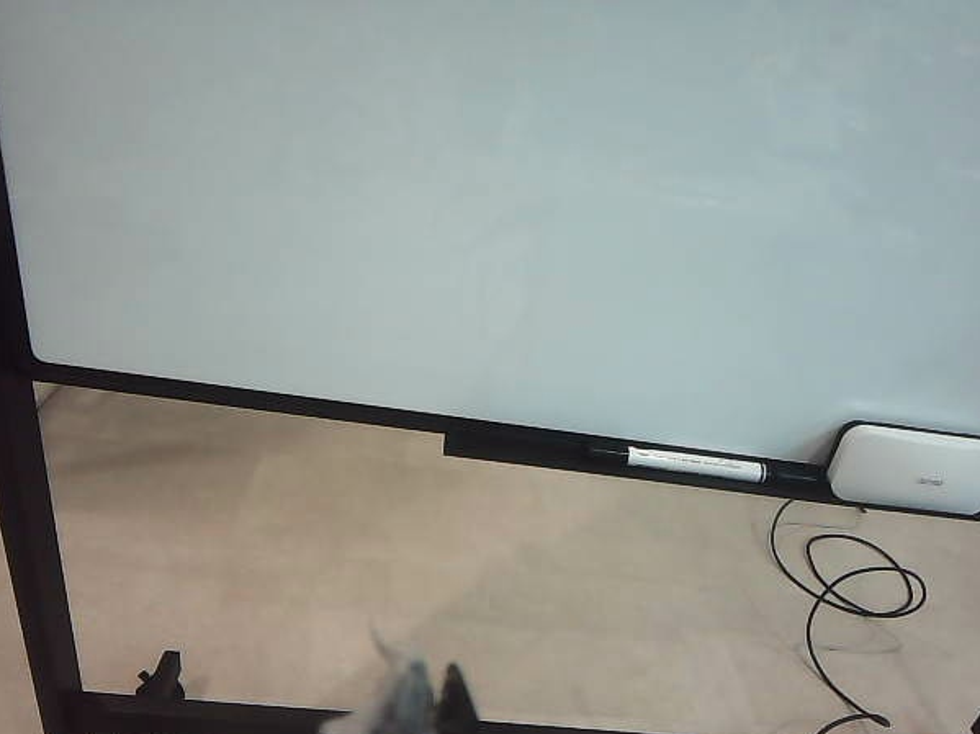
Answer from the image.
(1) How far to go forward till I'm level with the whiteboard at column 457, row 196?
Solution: 417mm in the pointing direction.
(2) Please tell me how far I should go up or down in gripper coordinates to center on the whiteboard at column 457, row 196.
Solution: The gripper should go 41mm down.
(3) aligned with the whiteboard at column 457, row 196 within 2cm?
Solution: no
